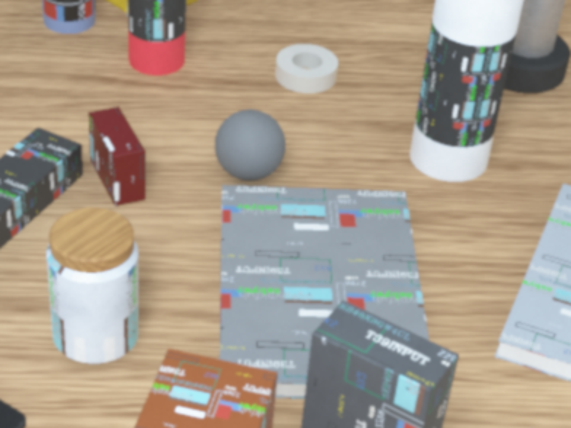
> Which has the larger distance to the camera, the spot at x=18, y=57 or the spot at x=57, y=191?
The spot at x=18, y=57
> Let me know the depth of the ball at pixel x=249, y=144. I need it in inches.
45.9 in
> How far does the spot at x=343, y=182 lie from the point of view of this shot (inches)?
48.0 in
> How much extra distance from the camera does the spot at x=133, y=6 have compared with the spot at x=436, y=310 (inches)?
8.4 in
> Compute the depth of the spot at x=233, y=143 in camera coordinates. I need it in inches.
46.0 in
